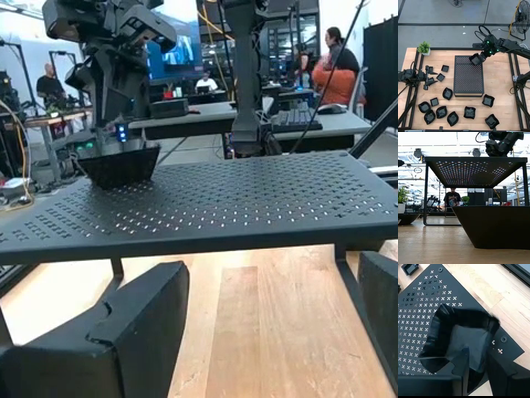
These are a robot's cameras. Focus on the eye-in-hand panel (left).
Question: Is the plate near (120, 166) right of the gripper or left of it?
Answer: Left.

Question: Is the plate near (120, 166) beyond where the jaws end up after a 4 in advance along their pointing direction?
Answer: Yep.

